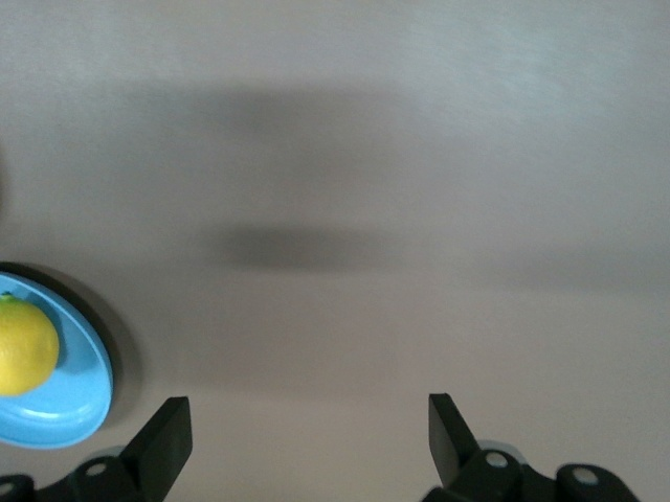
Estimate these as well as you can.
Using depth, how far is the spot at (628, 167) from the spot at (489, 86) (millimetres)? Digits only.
111
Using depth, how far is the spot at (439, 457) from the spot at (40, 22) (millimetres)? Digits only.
367
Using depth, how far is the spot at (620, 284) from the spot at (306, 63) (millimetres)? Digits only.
282
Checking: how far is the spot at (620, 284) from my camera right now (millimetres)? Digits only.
303
